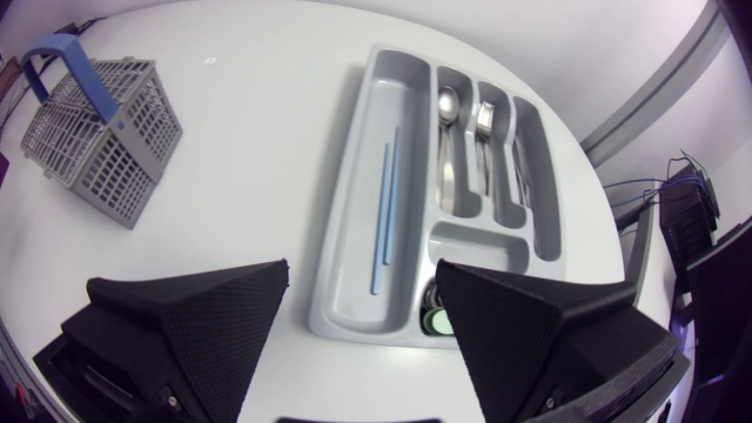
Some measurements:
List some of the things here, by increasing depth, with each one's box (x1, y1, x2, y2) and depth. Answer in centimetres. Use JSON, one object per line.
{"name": "green round cap", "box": [423, 308, 454, 335], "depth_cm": 22.5}
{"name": "blue chopstick", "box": [370, 145, 389, 295], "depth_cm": 24.6}
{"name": "gray cutlery tray", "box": [309, 46, 565, 348], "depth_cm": 27.0}
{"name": "silver spoon", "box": [436, 86, 459, 214], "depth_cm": 35.3}
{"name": "silver fork", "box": [476, 101, 495, 196], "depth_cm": 36.8}

